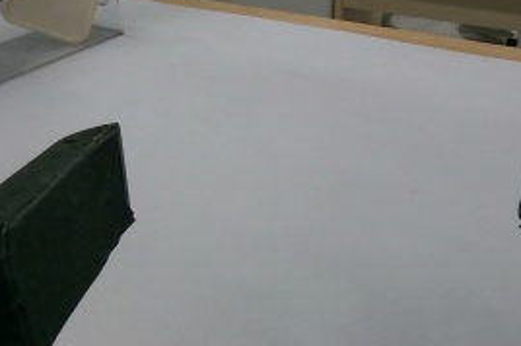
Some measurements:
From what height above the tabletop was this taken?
It's 0.159 m up.

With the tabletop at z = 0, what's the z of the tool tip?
The drop is 0.096 m.

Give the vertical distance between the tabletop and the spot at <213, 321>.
It's 0.000 m up.

